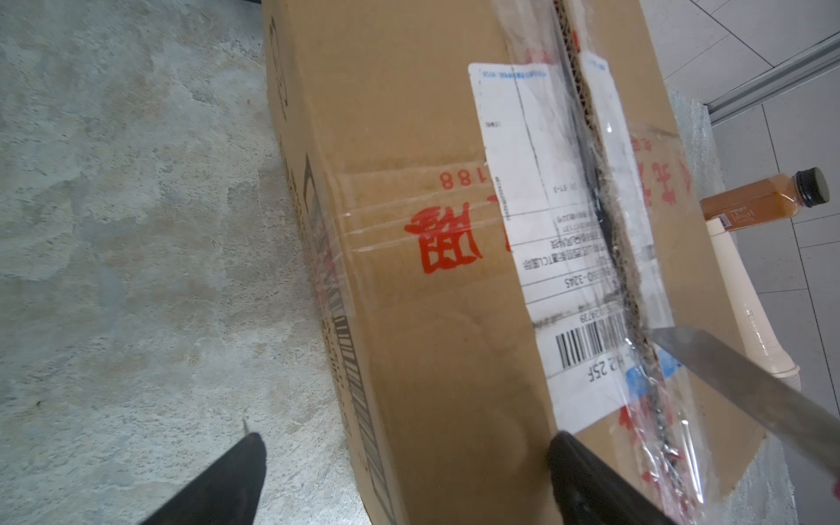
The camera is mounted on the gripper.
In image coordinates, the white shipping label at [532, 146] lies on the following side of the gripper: right.
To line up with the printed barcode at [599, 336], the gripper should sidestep right.
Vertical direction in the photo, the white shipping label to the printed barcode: down.
